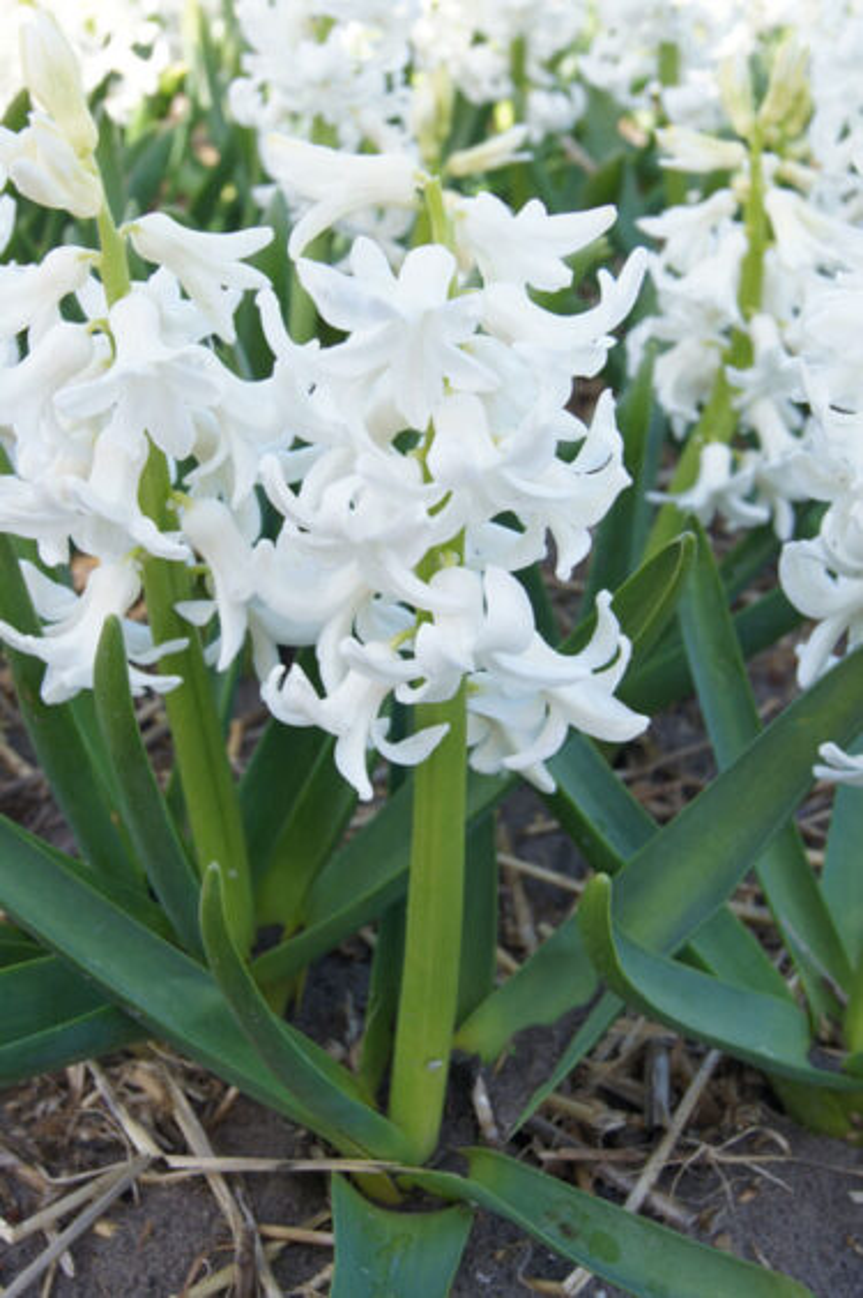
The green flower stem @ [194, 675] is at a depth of 51.4cm.
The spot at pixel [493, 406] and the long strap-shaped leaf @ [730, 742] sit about 16.4cm from each other.
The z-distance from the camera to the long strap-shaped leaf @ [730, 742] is 56.9cm.
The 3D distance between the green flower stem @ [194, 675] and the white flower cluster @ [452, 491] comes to 10.8cm.
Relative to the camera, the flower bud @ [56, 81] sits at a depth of 44.6cm.
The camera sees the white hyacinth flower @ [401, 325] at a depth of 41.0cm.
